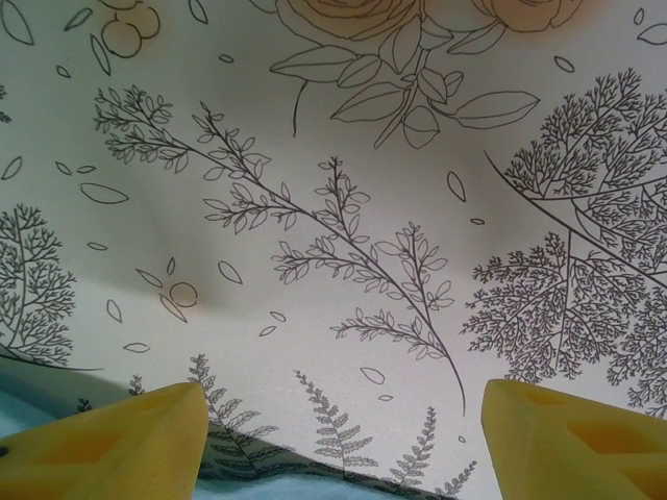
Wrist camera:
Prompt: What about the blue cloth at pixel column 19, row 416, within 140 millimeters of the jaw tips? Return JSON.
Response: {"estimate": true}

